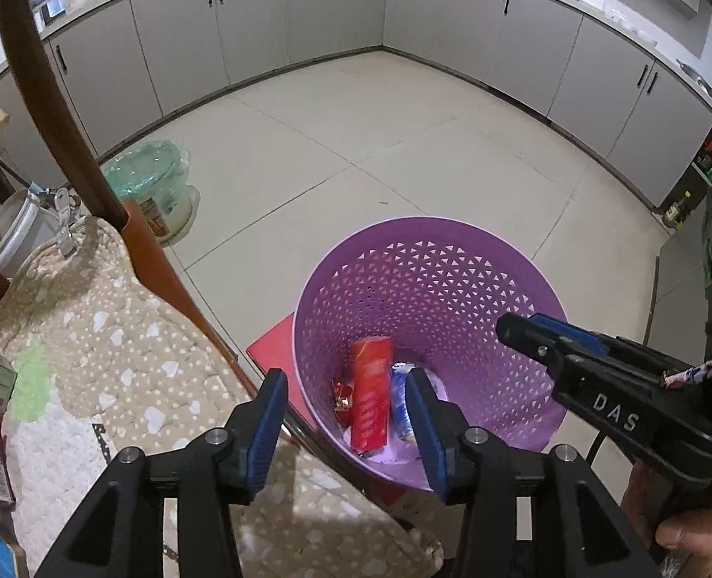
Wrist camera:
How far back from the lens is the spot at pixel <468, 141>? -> I'd say 108.9 centimetres.
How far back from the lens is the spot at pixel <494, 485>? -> I'd say 5.6 centimetres.
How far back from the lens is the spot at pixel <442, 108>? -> I'd say 123.2 centimetres.
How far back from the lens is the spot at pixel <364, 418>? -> I'd say 36.0 centimetres.
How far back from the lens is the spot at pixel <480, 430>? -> I'd say 7.7 centimetres.
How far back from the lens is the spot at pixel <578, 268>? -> I'd say 79.0 centimetres.
